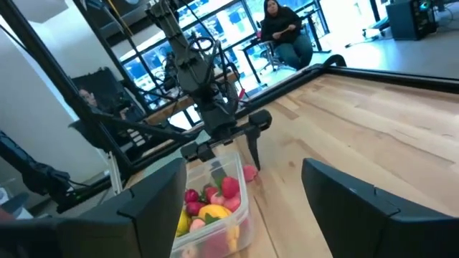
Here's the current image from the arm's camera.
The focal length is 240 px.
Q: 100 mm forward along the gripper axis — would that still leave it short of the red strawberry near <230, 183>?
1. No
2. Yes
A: 2. Yes
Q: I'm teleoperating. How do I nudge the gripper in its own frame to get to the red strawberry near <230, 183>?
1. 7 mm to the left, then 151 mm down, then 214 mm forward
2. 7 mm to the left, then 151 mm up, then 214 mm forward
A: 1. 7 mm to the left, then 151 mm down, then 214 mm forward
